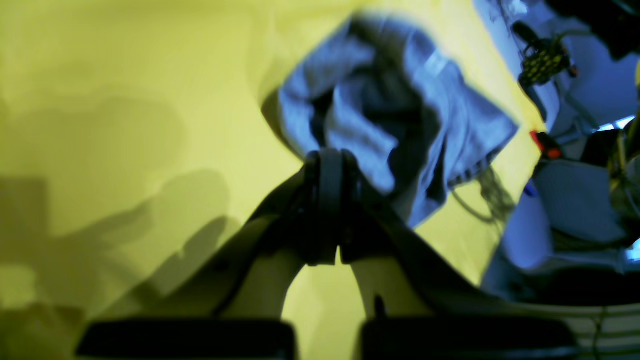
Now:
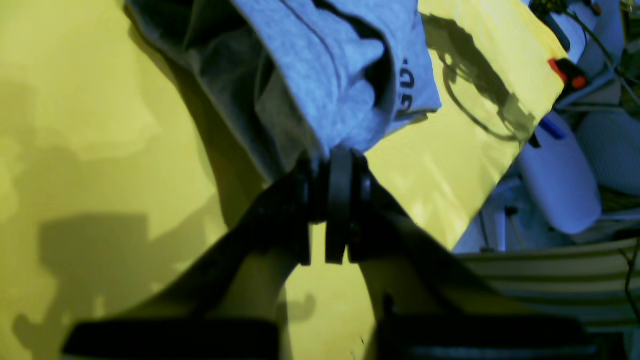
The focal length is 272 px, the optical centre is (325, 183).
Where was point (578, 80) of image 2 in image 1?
[554, 152]
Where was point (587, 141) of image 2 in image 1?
[544, 186]
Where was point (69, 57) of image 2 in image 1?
[233, 157]
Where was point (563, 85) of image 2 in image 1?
[540, 154]
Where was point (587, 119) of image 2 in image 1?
[546, 167]
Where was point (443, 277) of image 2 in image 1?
on the gripper
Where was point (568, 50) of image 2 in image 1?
[545, 121]
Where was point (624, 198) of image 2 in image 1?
[569, 240]
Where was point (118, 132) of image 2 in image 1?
hidden
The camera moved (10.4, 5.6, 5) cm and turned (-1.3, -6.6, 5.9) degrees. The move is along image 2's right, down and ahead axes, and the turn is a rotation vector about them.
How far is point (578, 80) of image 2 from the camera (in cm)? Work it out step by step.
Match in image 1: (554, 152)
Lens distortion: small
With the camera's turn undone = (554, 152) rotated by (1.3, 6.6, -5.9) degrees = (609, 114)
Parallax in y = 114 - 80 = 34 px
Pixels from centre = 114 - 183 = -69 px
Depth = (focal length * move down - pixels from centre * move ahead) / parallax = (272 * 5.6 - (-69) * 5) / 34 = (1523.2 - (-345)) / 34 = 1868.2 / 34 = 54.9 cm
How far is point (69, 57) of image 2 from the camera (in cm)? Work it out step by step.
Match in image 1: (233, 157)
Lens distortion: small
With the camera's turn undone = (233, 157) rotated by (1.3, 6.6, -5.9) degrees = (264, 159)
Parallax in x = 264 - 69 = 195 px
Pixels from centre = 264 - 325 = -61 px
Depth = (focal length * move right - pixels from centre * move ahead) / parallax = (272 * 10.4 - (-61) * 5) / 195 = (2828.8 - (-305)) / 195 = 3133.8 / 195 = 16.1 cm
